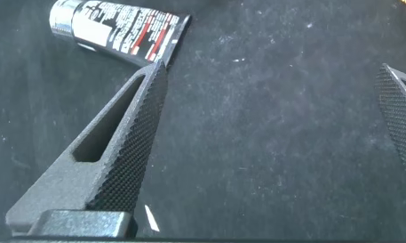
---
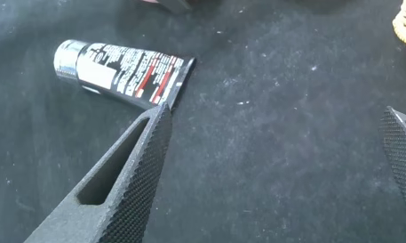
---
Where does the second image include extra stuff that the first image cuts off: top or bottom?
Top

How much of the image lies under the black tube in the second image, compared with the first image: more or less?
Less

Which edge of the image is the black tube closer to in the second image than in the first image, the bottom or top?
Bottom

